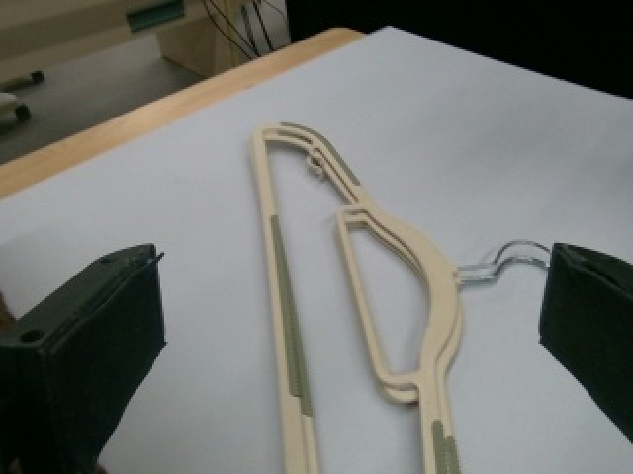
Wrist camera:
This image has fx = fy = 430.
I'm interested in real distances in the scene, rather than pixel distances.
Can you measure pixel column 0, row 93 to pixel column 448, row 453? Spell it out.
one hundred ninety-four centimetres
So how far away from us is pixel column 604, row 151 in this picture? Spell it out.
forty-three centimetres
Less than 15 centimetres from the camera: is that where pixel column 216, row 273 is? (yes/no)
no
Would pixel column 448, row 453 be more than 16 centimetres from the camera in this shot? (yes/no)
yes
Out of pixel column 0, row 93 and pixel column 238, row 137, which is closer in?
pixel column 238, row 137
